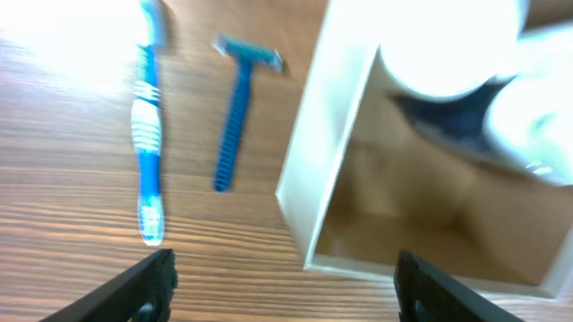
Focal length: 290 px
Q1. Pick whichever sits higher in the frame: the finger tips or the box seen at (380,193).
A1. The box seen at (380,193).

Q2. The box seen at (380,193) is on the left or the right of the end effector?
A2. Right.

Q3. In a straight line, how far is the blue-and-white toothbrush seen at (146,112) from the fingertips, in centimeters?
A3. 17.1 centimeters.

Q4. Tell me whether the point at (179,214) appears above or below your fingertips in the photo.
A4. Above.

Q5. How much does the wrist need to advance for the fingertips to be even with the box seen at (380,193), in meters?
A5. 0.155 meters.

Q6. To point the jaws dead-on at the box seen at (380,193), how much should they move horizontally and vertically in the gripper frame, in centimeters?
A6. Right by 8.6 centimeters / down by 7.1 centimeters.

